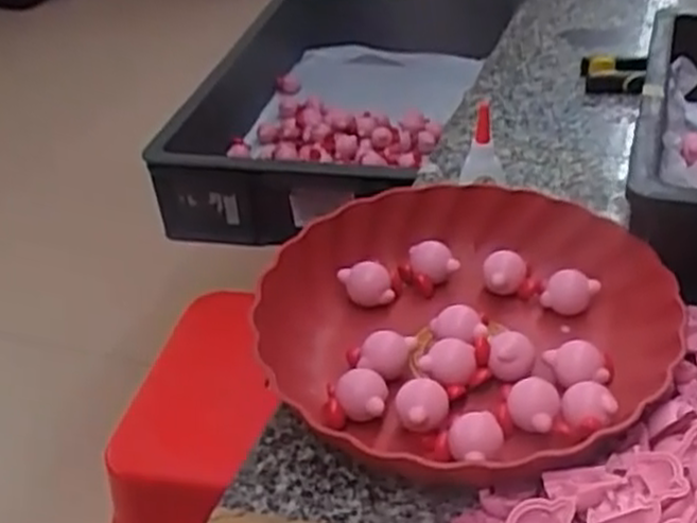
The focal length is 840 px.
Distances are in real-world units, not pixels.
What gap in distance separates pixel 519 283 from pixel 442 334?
7.1 cm

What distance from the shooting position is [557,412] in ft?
1.441

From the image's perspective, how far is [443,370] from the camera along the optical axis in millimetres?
479

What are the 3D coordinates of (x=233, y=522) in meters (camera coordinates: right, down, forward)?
(-0.056, 0.129, 0.416)

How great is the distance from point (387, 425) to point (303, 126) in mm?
743

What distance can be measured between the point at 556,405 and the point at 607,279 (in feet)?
0.388

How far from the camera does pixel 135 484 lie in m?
0.775

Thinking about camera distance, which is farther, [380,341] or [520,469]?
[380,341]

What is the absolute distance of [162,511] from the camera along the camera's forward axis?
0.772 m

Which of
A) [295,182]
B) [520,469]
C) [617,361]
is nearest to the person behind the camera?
[520,469]

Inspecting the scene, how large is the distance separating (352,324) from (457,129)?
0.249 metres

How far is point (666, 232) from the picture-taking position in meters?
0.509

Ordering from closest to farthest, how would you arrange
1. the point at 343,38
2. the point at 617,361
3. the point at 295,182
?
the point at 617,361 → the point at 295,182 → the point at 343,38

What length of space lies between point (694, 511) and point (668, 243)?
0.714 feet

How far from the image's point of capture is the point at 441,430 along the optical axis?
439mm

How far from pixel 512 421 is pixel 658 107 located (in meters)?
0.253

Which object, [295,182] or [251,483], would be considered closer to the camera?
[251,483]

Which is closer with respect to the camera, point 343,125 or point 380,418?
point 380,418

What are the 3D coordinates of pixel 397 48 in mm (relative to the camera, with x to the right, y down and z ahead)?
(77, -328, 1320)

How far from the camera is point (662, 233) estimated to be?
0.512m

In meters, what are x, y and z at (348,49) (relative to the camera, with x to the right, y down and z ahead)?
(0.002, -0.333, 1.356)

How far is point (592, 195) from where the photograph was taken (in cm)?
63.4

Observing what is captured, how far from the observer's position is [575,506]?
363mm
